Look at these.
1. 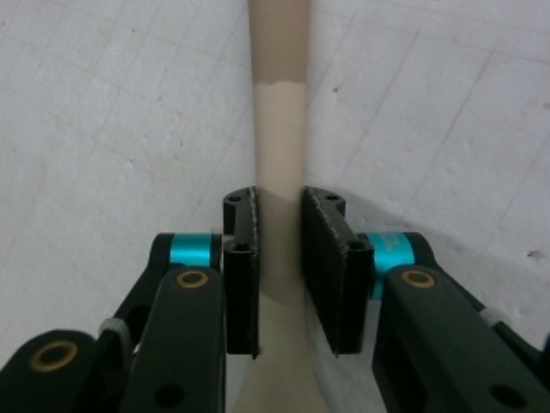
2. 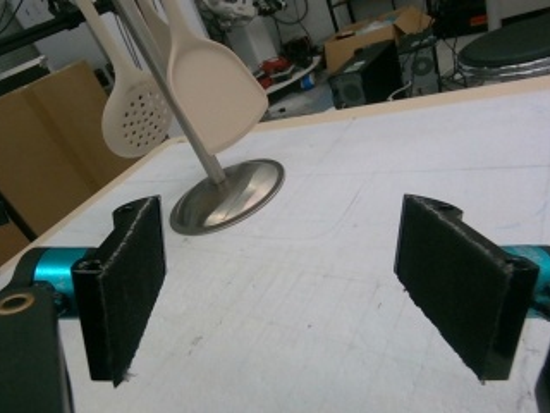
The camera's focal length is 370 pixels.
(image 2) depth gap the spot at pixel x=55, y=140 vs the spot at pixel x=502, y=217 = 160.4 cm
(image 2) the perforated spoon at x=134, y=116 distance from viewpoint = 42.5 cm
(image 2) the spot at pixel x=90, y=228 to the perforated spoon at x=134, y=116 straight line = 19.7 cm
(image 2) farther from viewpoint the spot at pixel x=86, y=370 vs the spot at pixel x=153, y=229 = the spot at pixel x=86, y=370
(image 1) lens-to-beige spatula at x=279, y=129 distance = 9.3 cm
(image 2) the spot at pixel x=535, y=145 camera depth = 30.4 cm
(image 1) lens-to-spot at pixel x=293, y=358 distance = 9.1 cm
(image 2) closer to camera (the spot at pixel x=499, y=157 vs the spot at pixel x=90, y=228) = the spot at pixel x=499, y=157
